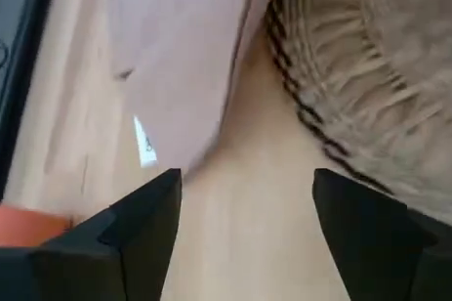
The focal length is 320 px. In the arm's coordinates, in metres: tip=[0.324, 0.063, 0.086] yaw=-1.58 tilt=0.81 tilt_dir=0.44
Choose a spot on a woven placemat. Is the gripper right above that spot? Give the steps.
Woven placemat: pixel (395, 115)
Going straight down, the gripper lands at: (304, 210)
Gap right in the image ~ 0.058 m
Gap up in the image ~ 0.050 m
Image right, in the arm's axes = (cos(yaw), sin(yaw)) = (cos(-1.58), sin(-1.58)) = (-0.009, -1.000)
Image up, in the arm's axes = (-sin(yaw), cos(yaw)) = (1.000, -0.009)
Move = gap right * image right + gap up * image up = 0.058 * (-0.009, -1.000) + 0.050 * (1.000, -0.009) = (0.049, -0.058) m
Target = tip + move = (0.324, 0.063) + (0.049, -0.058) = (0.373, 0.005) m
Length of the move = sqrt(0.049**2 + (-0.058)**2) = 0.076 m
Lined up (within 0.02 m)? 0.076 >= 0.02, so no
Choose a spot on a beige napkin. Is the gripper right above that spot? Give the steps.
Beige napkin: pixel (185, 58)
Going straight down, the gripper lands at: (304, 210)
Gap right in the image ~ -0.083 m
Gap up in the image ~ 0.125 m
Image right, in the arm's axes = (cos(yaw), sin(yaw)) = (cos(-1.58), sin(-1.58)) = (-0.009, -1.000)
Image up, in the arm's axes = (-sin(yaw), cos(yaw)) = (1.000, -0.009)
Move = gap right * image right + gap up * image up = -0.083 * (-0.009, -1.000) + 0.125 * (1.000, -0.009) = (0.126, 0.082) m
Target = tip + move = (0.324, 0.063) + (0.126, 0.082) = (0.450, 0.145) m
Length of the move = sqrt(0.126**2 + 0.082**2) = 0.150 m
Lined up (within 0.02 m)? 0.150 >= 0.02, so no
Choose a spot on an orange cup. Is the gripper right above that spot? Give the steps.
Orange cup: pixel (10, 226)
Going straight down, the gripper lands at: (304, 210)
Gap right in the image ~ -0.198 m
Gap up in the image ~ -0.007 m
Image right, in the arm's axes = (cos(yaw), sin(yaw)) = (cos(-1.58), sin(-1.58)) = (-0.009, -1.000)
Image up, in the arm's axes = (-sin(yaw), cos(yaw)) = (1.000, -0.009)
Move = gap right * image right + gap up * image up = -0.198 * (-0.009, -1.000) + (-0.007) * (1.000, -0.009) = (-0.005, 0.198) m
Target = tip + move = (0.324, 0.063) + (-0.005, 0.198) = (0.319, 0.261) m
Length of the move = sqrt((-0.005)**2 + 0.198**2) = 0.198 m
Lined up (within 0.02 m)? 0.198 >= 0.02, so no
